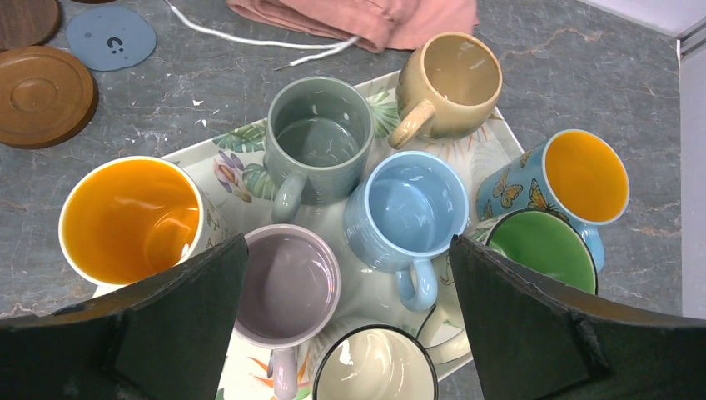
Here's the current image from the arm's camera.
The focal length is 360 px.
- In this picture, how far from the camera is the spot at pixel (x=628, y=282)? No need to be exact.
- 42 cm
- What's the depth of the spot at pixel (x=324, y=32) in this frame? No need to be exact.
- 43 cm
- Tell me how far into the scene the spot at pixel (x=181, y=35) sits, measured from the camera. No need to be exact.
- 41 cm
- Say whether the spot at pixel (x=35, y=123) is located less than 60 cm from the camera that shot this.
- yep
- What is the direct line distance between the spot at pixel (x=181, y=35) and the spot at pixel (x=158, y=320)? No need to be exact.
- 42 cm
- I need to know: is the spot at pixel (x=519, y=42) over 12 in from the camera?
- yep
